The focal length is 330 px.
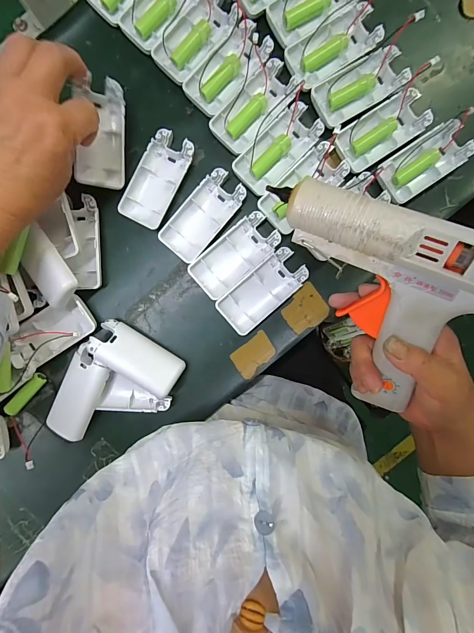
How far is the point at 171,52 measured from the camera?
0.323 metres

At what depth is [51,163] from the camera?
251mm

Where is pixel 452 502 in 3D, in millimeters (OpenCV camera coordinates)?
(200, 173, 303)

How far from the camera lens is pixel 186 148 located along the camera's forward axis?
0.327 metres

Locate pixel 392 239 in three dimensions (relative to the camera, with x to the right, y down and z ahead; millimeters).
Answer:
(107, -53, 226)

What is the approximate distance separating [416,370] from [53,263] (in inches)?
12.80

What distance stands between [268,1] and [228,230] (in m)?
0.226

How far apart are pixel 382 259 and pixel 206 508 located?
0.672ft

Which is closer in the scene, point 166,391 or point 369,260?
point 369,260

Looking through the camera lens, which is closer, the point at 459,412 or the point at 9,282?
the point at 459,412

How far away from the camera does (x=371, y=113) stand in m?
0.326

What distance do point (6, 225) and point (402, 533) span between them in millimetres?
365

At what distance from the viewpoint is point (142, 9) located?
1.055 feet

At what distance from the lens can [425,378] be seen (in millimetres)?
251

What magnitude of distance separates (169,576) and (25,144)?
0.951ft

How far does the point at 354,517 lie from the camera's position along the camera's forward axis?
20.9 centimetres

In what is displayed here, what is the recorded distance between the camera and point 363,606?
0.173 m

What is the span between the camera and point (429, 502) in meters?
0.319

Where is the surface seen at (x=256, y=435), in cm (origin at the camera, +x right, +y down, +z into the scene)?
(1.4, 8.6, 23.7)

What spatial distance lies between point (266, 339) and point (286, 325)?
0.99 inches
